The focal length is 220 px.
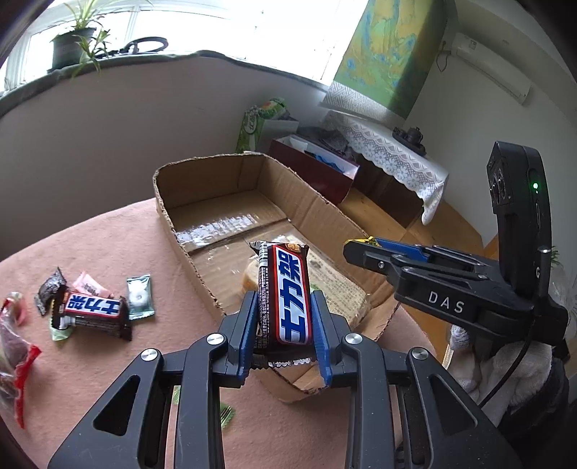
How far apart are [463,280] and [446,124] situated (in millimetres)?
2285

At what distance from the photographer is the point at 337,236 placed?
0.260 meters

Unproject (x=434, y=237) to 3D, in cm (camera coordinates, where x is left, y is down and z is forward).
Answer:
(-86.8, -1.4, 107.4)

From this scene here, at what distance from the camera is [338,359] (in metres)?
0.072

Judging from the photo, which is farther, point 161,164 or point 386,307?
point 161,164

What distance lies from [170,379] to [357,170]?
31.99 inches

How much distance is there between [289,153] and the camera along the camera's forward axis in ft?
2.318

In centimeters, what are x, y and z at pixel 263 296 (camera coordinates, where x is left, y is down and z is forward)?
(1.1, 2.9, 11.1)

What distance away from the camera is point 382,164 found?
0.958m

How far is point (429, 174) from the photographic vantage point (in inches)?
31.82

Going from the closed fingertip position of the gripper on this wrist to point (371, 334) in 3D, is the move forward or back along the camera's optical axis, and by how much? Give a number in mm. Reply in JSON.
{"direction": "forward", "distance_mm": 26}

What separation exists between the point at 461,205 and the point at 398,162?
1.461 m

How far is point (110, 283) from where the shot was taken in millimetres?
166

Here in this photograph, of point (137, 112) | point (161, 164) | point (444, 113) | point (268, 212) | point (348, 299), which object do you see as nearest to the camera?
point (348, 299)

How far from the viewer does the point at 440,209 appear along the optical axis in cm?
151.8

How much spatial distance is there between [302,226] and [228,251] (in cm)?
10.6

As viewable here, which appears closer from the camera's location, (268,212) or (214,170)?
(214,170)

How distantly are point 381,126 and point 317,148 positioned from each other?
89.8cm

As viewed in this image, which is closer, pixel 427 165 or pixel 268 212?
pixel 268 212

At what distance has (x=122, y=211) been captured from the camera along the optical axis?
229 mm

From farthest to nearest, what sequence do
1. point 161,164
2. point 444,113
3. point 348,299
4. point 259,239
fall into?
point 444,113 > point 161,164 > point 259,239 > point 348,299

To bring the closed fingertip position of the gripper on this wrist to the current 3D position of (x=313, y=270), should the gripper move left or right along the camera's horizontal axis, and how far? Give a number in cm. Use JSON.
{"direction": "right", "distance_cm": 2.8}

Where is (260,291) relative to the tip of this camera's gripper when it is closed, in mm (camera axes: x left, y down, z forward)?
(12, -8, -17)

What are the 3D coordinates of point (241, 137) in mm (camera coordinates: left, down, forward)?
(171, -403, 801)

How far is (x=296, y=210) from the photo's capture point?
295 millimetres

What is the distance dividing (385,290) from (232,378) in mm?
208

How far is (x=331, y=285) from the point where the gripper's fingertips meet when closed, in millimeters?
82
